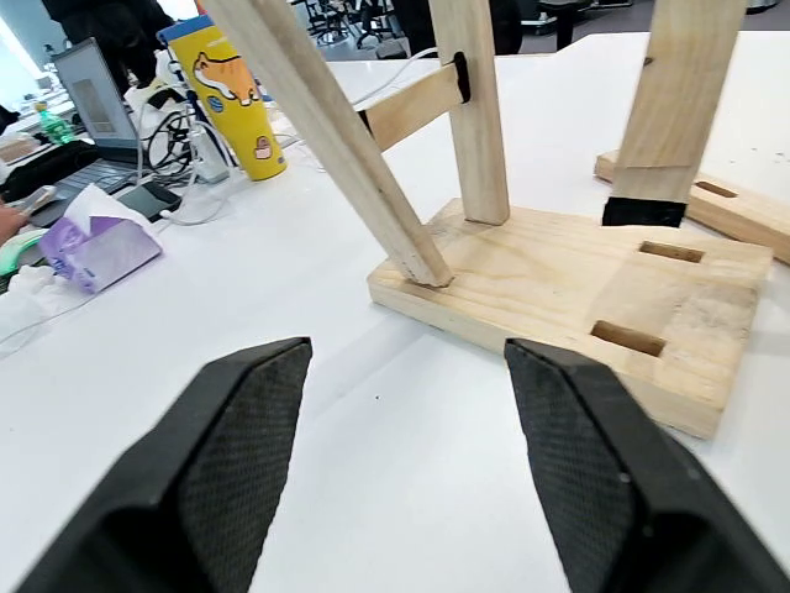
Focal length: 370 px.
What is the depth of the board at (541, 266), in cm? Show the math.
Real size ≈ 23.2 cm
Edge pixels: (429, 221), (745, 348)
Size in pixels = √((745 − 429)² + (348 − 221)²) = 341 px
Depth = focal length × real size / size in pixels = 370 × 23.2 / 341 = 25.2 cm
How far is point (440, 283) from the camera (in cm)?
26.5
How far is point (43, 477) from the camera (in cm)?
26.9
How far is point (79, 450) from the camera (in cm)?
28.0
